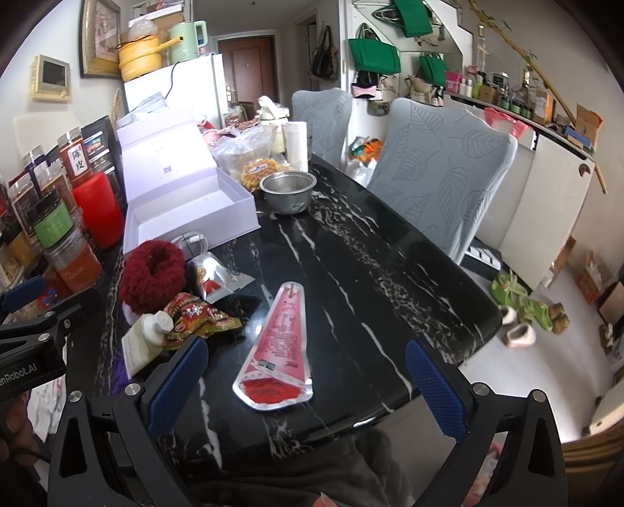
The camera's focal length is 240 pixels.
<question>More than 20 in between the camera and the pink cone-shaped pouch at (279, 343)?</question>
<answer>no</answer>
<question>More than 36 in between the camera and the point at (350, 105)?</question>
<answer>no</answer>
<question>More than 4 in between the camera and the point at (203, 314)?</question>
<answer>yes</answer>
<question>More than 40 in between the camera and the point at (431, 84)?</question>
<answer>yes</answer>
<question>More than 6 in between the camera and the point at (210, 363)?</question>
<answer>yes</answer>
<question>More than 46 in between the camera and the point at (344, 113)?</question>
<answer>no</answer>
